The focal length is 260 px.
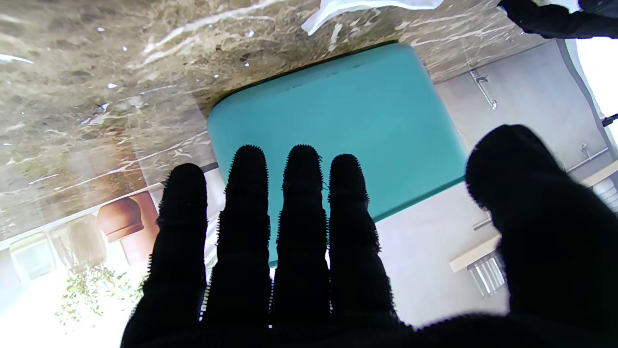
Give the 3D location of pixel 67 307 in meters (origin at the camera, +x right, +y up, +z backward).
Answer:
(-0.439, -0.254, -0.489)

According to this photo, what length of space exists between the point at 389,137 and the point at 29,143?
0.271 metres

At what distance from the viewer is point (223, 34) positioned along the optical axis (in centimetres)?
14.9

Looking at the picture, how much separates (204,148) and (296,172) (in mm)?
297

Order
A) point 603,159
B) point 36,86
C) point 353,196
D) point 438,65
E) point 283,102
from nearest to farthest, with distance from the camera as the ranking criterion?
point 353,196
point 36,86
point 283,102
point 438,65
point 603,159

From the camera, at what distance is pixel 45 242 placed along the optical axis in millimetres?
476

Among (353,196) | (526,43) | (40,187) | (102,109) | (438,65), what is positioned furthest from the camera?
(526,43)

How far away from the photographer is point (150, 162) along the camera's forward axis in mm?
335

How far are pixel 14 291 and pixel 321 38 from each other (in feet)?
2.260

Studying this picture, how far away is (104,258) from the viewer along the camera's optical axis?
1.650 feet

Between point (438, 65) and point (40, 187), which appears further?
point (438, 65)

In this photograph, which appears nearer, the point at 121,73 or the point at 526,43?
the point at 121,73

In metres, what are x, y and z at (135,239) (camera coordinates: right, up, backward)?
(-0.325, -0.132, -0.520)

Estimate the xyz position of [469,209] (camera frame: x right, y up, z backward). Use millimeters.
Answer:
(447, -96, -695)

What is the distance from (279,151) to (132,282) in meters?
0.488

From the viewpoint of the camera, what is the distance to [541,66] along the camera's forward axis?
0.825 m

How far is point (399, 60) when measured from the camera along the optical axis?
25.5 cm

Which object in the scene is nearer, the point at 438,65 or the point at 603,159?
the point at 438,65

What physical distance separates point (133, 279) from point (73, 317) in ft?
0.404

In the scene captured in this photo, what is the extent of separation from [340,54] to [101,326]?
636mm

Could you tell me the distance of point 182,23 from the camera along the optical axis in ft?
0.422

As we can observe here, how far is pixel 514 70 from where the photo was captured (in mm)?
799

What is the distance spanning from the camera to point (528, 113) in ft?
2.579
